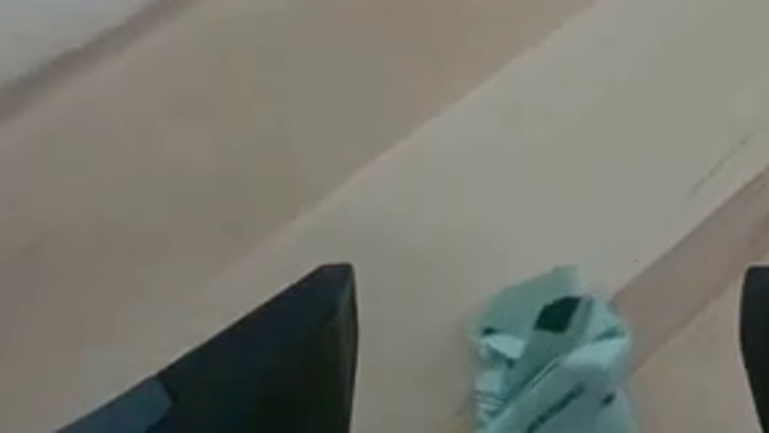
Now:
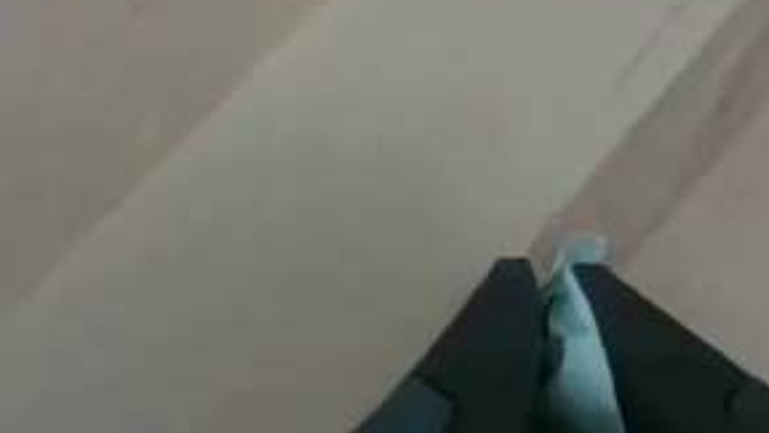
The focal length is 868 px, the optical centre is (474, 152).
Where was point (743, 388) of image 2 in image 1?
on the gripper
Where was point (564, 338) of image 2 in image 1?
on the gripper
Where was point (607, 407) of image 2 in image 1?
on the gripper
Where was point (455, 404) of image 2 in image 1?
on the gripper
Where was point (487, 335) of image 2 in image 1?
on the gripper
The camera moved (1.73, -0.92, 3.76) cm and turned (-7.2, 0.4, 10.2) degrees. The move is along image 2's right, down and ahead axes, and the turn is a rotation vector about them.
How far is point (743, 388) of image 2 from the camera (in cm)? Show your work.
Match in image 1: it moves with the camera, so can't triangulate
Depth by eye ~ 7.2 cm
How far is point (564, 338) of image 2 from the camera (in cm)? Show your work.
Match in image 1: it moves with the camera, so can't triangulate
Depth by eye ~ 9.0 cm
